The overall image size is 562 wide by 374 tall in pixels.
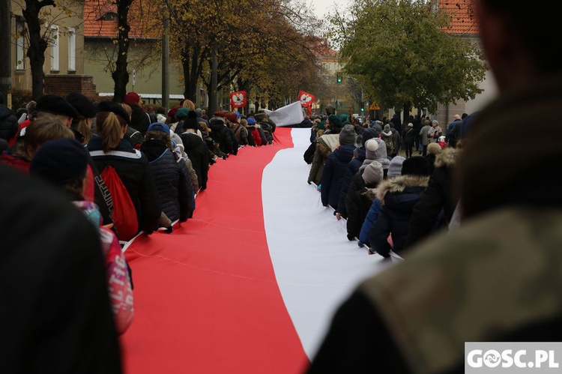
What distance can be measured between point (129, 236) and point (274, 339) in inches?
78.9

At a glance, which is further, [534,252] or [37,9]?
[37,9]

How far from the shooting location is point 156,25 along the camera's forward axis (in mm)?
29844

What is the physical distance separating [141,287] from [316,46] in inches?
1769

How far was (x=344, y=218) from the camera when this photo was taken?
1366cm

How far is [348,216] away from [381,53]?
28.2 m

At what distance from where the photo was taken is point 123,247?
867cm

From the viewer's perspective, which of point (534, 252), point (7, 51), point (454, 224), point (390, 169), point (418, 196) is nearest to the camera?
point (534, 252)

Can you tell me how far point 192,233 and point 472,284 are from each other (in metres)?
10.1

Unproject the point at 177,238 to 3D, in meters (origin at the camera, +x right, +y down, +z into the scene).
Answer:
(-1.14, 0.57, 10.44)

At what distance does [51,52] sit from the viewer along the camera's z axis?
3444 cm

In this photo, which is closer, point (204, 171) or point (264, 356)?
point (264, 356)

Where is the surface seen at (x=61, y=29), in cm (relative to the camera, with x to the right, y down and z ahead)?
(-819, -586, 3500)

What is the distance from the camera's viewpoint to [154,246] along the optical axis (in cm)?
941

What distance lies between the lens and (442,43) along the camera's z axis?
127 feet

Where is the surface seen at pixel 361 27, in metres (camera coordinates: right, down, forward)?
(3.55, -7.04, 41.41)

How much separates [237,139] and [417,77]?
1228 centimetres

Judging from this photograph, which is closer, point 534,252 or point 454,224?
point 534,252

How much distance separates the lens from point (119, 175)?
8.26 metres

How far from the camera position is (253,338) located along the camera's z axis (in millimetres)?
7070

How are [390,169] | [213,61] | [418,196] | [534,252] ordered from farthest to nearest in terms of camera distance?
[213,61] > [390,169] > [418,196] > [534,252]

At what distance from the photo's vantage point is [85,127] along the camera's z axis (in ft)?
27.7

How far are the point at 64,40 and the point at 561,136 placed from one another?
3611 centimetres
